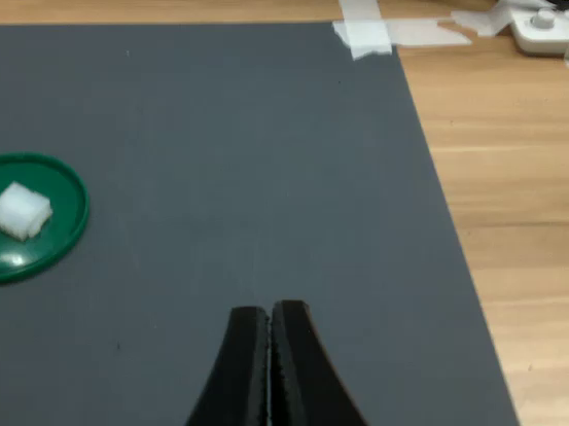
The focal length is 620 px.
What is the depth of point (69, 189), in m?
0.36
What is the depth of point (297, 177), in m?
0.37
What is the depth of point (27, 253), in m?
0.33
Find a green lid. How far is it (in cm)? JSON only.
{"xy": [60, 236], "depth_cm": 34.1}
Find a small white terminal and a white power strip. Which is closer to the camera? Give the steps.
Small white terminal: pixel (19, 212), depth ≈ 33.5 cm
White power strip: pixel (537, 27), depth ≈ 45.0 cm
Depths: 33.5 < 45.0
Closer: small white terminal
